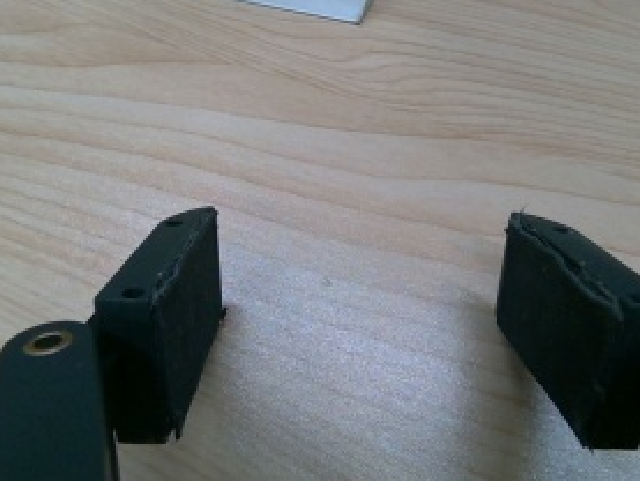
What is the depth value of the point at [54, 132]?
That's 13.9 cm.
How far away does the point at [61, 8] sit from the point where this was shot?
Somewhere near 17.6 cm.
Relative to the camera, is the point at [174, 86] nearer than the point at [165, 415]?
No.
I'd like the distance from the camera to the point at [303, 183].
It's about 13.0 cm away.
